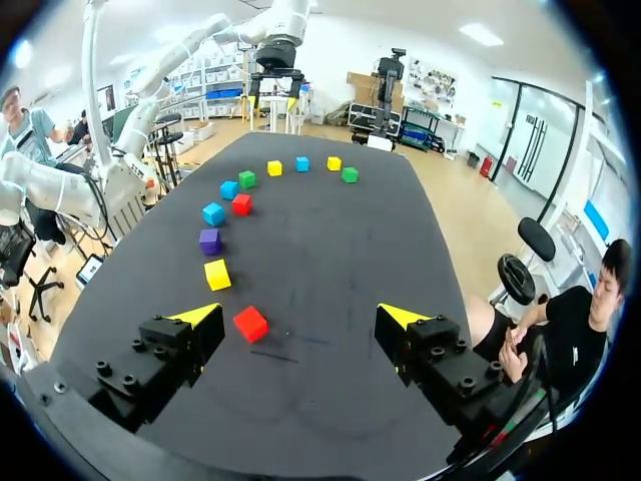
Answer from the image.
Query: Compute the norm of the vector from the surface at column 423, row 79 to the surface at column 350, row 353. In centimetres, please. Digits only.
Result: 471.1
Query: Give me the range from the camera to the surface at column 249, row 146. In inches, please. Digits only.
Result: 27.5
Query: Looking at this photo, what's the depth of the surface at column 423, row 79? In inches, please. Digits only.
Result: 113.2
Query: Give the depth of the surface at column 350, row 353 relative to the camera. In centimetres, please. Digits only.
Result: 23.2
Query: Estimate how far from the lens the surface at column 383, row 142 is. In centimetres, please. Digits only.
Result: 233.8
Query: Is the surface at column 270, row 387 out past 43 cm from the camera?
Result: no
